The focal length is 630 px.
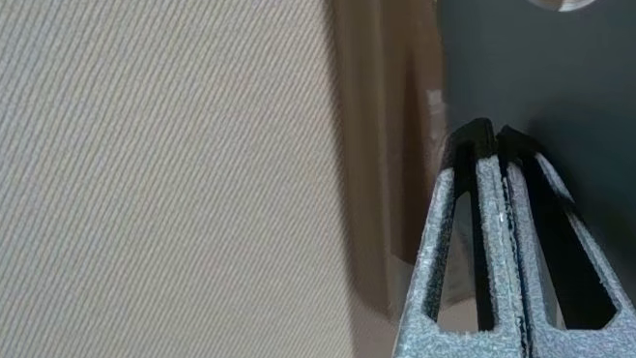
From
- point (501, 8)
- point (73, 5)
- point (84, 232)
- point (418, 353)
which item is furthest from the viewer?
point (84, 232)

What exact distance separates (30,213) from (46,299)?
0.03m

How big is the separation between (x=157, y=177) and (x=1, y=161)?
0.03 metres

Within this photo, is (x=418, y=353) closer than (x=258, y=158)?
Yes

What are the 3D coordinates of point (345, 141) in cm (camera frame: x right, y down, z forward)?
(0.8, -1.1, 18.2)

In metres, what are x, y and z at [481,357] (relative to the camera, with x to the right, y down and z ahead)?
(0.020, 0.022, 0.074)

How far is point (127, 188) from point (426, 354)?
0.386 feet

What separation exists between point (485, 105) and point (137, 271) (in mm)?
107

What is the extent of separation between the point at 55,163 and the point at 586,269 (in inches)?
5.11

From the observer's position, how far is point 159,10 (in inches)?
6.22

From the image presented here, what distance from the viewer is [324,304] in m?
0.21

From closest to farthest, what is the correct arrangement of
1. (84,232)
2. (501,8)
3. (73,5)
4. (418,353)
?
(418,353)
(501,8)
(73,5)
(84,232)

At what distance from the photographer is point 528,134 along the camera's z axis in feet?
0.39

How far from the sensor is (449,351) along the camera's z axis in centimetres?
7.5

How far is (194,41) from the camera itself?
16.3 centimetres

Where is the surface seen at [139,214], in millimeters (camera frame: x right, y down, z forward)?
(-46, 9, 179)

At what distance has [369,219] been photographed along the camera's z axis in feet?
0.61

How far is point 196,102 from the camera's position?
17.0 cm

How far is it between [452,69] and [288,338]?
0.11m

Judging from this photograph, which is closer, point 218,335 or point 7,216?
point 7,216

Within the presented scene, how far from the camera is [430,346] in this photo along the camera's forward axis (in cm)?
7.6

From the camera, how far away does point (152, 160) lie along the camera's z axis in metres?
0.17

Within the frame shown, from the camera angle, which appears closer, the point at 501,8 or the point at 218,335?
the point at 501,8
